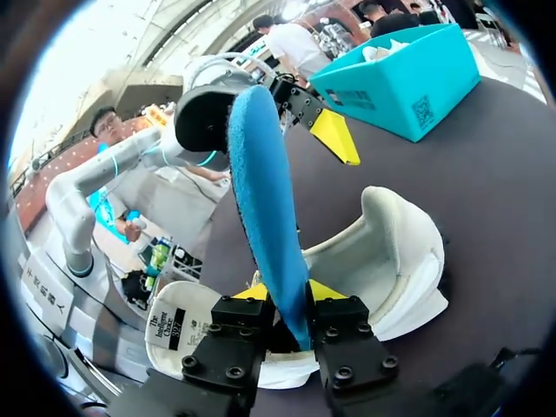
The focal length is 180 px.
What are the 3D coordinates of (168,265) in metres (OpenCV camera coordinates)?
(-1.336, 0.567, 1.627)

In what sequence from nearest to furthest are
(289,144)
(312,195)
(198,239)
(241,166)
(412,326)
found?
(241,166)
(412,326)
(312,195)
(289,144)
(198,239)

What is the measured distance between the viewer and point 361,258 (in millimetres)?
131

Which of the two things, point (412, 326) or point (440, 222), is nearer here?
point (412, 326)

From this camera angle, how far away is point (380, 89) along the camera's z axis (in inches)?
7.77

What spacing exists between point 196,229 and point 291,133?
0.667 meters

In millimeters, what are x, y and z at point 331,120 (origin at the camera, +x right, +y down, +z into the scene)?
(27, -62, 107)

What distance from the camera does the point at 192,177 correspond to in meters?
0.852

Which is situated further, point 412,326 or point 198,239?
point 198,239

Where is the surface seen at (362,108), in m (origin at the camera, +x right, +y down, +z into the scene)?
(0.145, -0.213, 0.305)

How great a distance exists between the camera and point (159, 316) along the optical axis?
0.092 metres

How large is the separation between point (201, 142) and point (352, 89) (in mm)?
286

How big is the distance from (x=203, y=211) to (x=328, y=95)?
2.600ft

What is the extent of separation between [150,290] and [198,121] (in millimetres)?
2181

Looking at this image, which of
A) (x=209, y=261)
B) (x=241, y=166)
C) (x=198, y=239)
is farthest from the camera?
(x=198, y=239)

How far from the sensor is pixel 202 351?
0.048m

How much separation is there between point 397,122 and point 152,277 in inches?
92.99

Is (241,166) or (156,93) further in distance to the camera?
(156,93)

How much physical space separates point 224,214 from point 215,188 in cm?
32.5

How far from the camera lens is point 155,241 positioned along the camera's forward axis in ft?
5.531

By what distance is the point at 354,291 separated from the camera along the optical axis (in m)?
0.134

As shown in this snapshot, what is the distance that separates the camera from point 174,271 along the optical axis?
1.651 metres

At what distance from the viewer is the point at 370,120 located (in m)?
0.317
